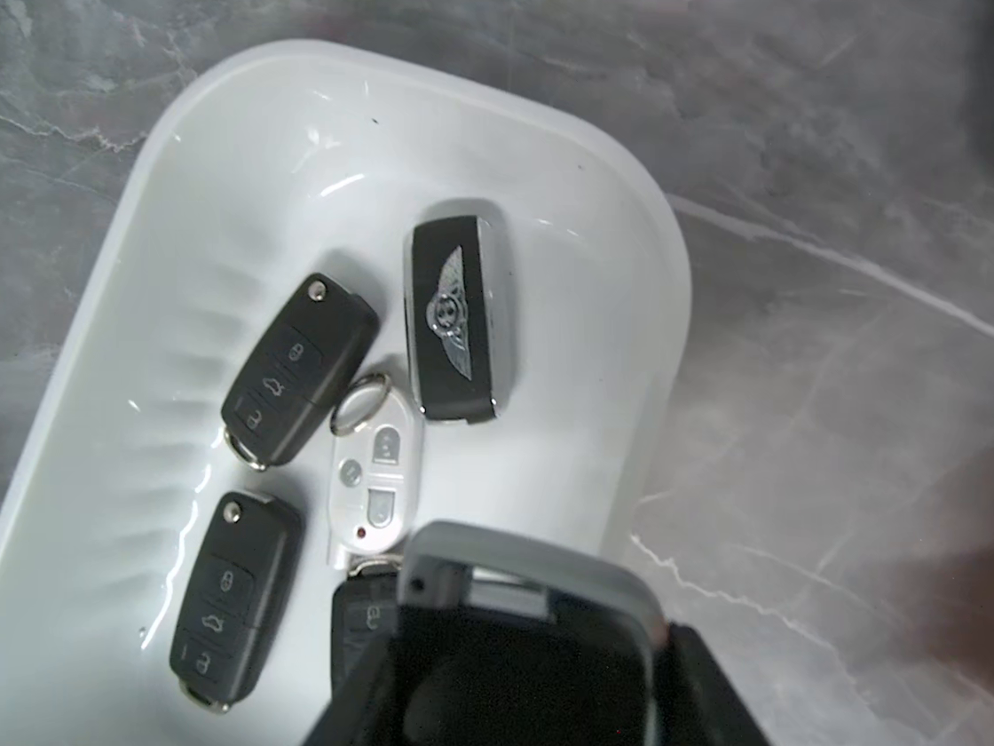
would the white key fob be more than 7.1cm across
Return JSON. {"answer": false}
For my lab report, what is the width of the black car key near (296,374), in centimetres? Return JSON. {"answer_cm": 3.4}
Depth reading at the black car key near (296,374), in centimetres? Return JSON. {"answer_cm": 20.6}
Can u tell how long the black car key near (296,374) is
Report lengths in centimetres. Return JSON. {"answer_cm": 6.7}
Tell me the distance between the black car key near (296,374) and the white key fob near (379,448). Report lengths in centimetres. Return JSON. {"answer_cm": 3.7}
